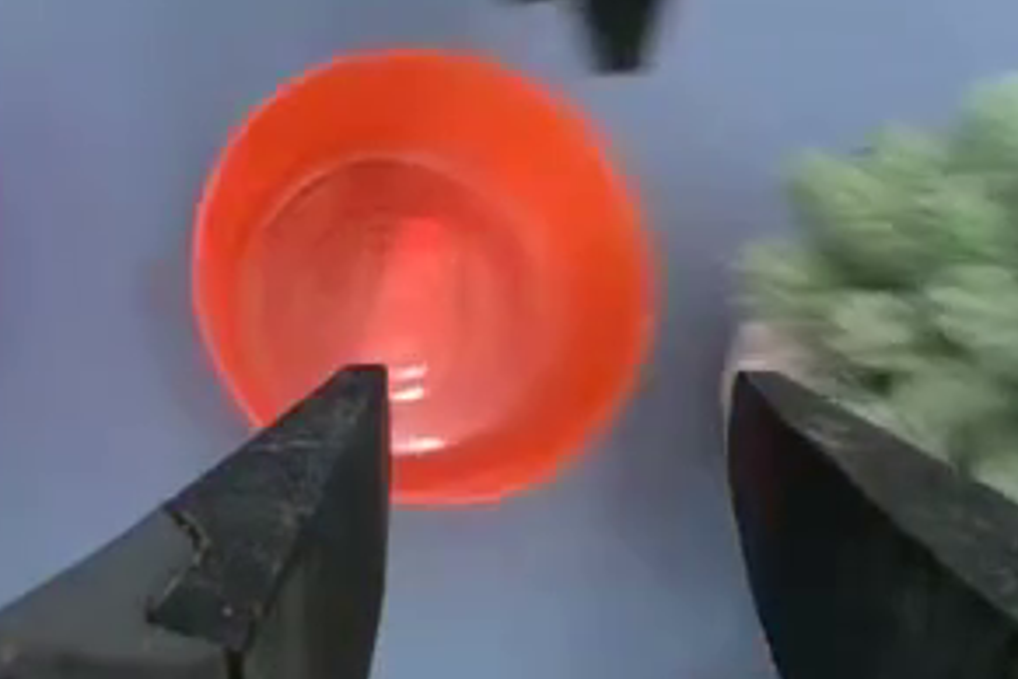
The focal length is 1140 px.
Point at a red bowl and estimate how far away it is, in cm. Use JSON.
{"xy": [418, 271], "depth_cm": 34.8}
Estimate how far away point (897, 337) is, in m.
0.254
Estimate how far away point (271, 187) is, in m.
0.339
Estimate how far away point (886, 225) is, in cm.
27.0
